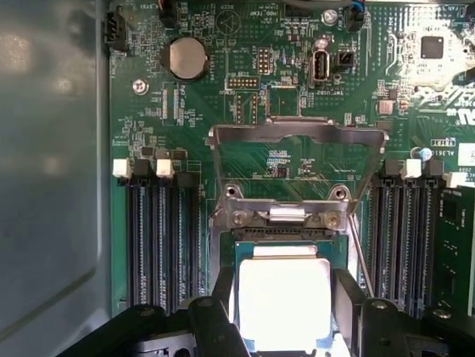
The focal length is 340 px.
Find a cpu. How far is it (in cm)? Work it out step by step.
Pixel: (285, 305)
Edges: (238, 305), (331, 305)
Size in pixels = 331 - 238 = 93 px
Real size ≈ 3.8 cm
Distance = focal length × real size / size in pixels = 340 × 3.8 / 93 = 13.9 cm
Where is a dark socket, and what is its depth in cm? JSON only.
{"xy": [285, 235], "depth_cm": 16.5}
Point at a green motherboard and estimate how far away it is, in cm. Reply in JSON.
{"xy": [200, 110], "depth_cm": 17.0}
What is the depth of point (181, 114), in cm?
17.1
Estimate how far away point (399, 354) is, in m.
0.08
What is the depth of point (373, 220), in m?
0.17
